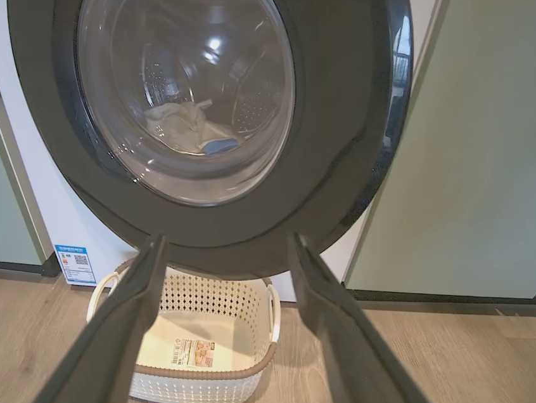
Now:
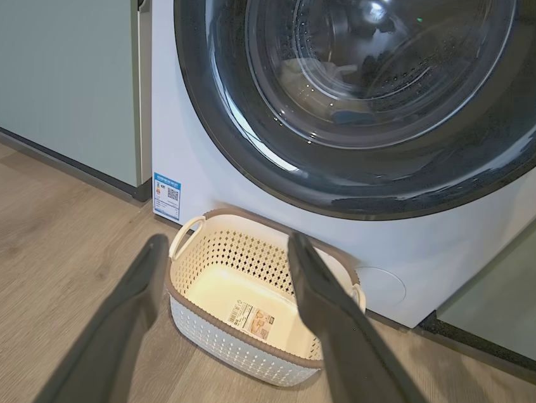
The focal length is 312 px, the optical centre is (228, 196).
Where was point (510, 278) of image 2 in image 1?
[383, 236]
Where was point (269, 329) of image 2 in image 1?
[212, 355]
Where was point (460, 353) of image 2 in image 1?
[378, 310]
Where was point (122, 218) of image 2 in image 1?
[36, 300]
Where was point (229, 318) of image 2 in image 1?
[172, 361]
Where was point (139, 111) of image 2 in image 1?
[21, 190]
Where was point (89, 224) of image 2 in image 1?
[0, 321]
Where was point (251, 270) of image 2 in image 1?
[181, 306]
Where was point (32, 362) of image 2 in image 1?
out of view
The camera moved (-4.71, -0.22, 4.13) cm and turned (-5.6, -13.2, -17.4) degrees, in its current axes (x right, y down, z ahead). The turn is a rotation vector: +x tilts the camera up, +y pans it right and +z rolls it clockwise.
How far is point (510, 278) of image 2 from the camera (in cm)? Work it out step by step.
Match in image 1: (383, 236)
Lens distortion: too large to triangulate
Estimated depth ≈ 42.8 cm
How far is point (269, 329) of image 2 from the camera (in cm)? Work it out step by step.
Match in image 1: (212, 355)
Lens distortion: small
Without the rotation = (212, 355) rotated by (5.6, 13.2, 17.4) degrees = (242, 318)
Shift in x = 242 - 269 = -27 px
Pixels from centre = 242 - 228 = 14 px
Depth = (focal length × move right - pixels from centre × move ahead) / shift = (312 × (-4.71) - 14 × 4.13) / (-27) = (-1469.52 - 57.82) / (-27) = -1527.34 / (-27) = 56.6 cm
